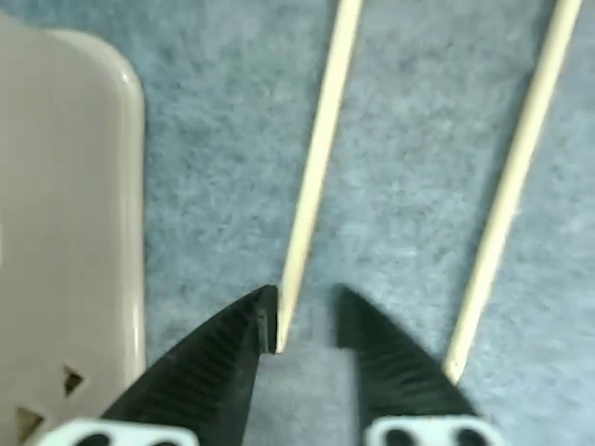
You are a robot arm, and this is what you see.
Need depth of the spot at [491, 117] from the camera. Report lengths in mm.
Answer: 123 millimetres
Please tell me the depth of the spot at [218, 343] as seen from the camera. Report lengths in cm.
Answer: 10.0 centimetres
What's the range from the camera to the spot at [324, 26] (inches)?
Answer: 4.8 inches
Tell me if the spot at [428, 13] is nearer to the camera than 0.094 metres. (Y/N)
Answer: N
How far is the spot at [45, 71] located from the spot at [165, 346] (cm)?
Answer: 8.6 centimetres
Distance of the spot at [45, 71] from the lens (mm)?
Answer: 94 millimetres
